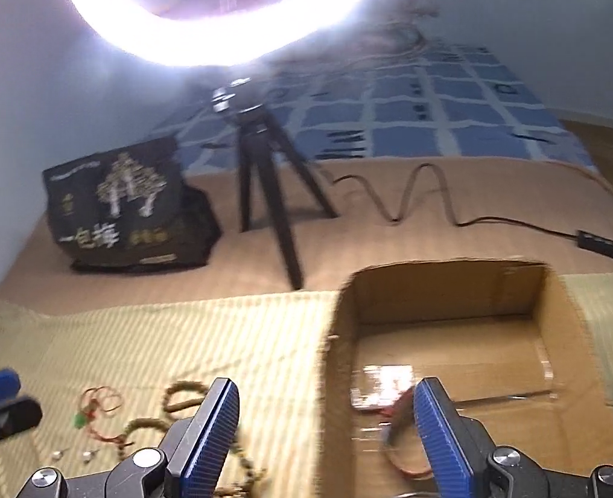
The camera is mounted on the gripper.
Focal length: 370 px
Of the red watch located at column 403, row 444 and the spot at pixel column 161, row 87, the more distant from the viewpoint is the spot at pixel column 161, row 87.
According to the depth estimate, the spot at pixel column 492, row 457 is 2.6 inches from the camera.
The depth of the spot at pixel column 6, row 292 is 18.4 inches.
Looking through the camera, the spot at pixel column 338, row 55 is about 38.2 inches away.
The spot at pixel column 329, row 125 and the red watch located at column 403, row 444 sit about 23.5 inches from each other.
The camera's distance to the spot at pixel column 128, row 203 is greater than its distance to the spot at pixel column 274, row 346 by 3.3 inches.
